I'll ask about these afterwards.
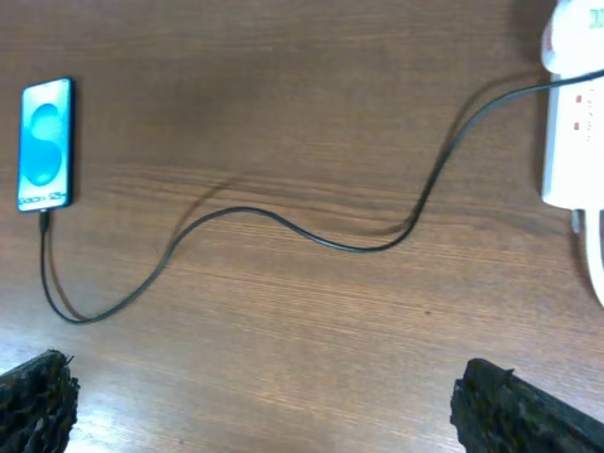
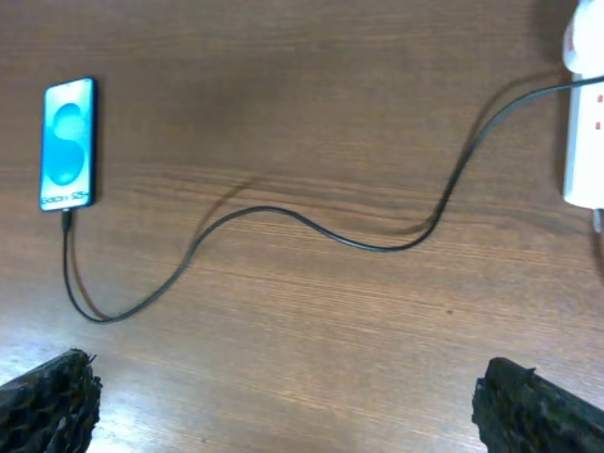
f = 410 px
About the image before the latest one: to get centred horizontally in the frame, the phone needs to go right.
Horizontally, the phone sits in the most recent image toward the left.
